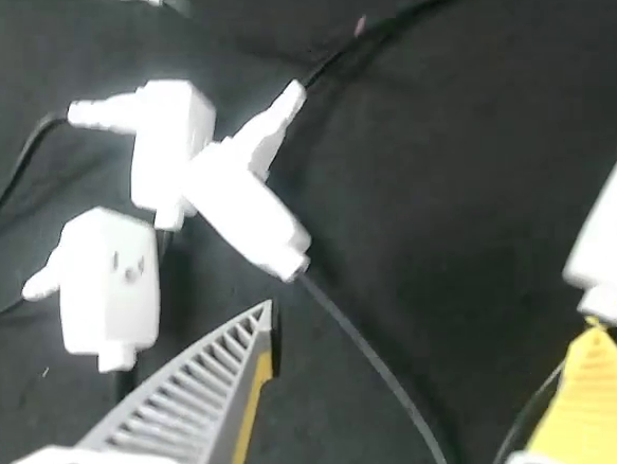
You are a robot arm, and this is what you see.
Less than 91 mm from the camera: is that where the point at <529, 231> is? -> No
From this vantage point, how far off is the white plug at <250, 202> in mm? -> 170
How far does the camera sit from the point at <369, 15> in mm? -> 202
